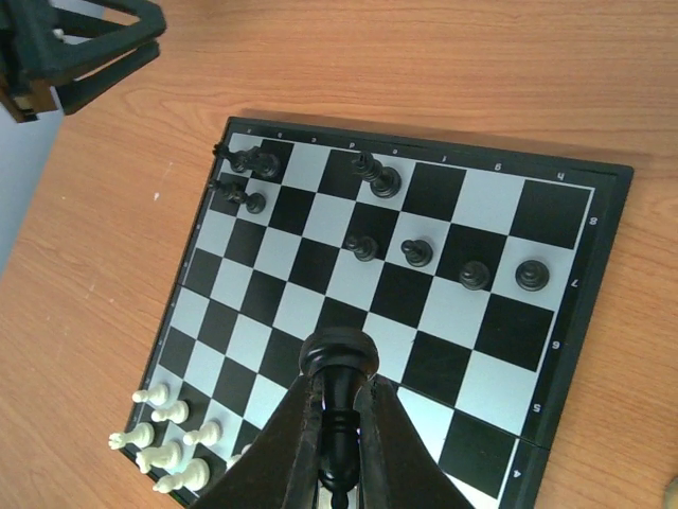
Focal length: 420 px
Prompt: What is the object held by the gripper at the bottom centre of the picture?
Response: It is a black chess piece.

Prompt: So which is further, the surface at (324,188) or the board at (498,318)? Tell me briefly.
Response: The surface at (324,188), I'd say.

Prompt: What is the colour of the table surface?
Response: The table surface is a light orange-brown.

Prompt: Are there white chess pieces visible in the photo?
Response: Yes, there are.

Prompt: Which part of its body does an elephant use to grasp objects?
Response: Its trunk.

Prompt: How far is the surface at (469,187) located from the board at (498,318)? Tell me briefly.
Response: Roughly 74 millimeters.

